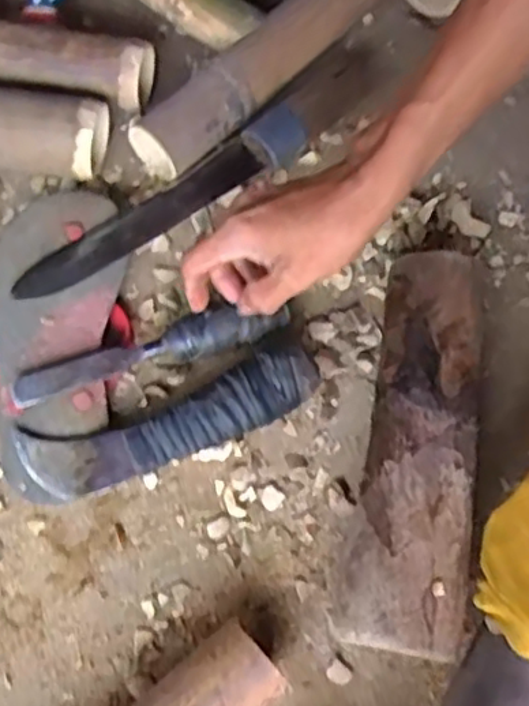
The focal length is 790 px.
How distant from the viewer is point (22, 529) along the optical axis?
518 mm

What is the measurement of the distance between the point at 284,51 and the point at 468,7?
0.751 feet

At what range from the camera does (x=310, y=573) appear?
0.527 metres

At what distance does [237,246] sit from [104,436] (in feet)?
0.536

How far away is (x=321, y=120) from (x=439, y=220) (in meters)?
0.118

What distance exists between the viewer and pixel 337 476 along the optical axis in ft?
1.814

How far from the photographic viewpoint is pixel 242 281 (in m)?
0.512

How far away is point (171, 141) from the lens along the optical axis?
589 mm

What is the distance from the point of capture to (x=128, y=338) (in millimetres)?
571

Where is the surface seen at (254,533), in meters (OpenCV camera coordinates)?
(-0.008, 0.120, 0.531)

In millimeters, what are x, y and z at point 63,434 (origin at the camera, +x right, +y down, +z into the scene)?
(-139, 56, 534)

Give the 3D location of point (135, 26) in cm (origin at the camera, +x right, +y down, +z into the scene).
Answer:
(-11.2, -28.3, 67.4)

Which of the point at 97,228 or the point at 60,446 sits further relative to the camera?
the point at 97,228

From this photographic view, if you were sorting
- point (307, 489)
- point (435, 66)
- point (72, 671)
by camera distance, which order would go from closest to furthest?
point (435, 66) → point (72, 671) → point (307, 489)

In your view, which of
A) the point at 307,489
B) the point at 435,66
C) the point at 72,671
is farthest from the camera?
the point at 307,489

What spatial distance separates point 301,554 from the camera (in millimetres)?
530

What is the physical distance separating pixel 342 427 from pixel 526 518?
0.140 meters

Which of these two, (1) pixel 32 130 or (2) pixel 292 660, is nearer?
(2) pixel 292 660

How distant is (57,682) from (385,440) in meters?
0.257

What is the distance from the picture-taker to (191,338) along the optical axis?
55.1 cm

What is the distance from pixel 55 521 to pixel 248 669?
16.2 centimetres

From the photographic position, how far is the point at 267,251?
0.459 meters
